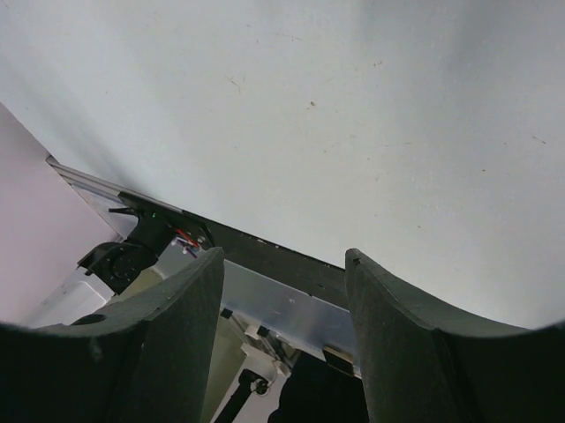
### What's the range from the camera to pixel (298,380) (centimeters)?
Around 110.2 cm.

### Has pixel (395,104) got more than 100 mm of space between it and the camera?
Yes.

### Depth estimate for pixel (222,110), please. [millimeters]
Around 309 mm.

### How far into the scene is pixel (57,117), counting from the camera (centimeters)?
Around 49.6 cm.

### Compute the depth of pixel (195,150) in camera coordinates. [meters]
Around 0.384 m.

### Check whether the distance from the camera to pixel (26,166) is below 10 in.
No.

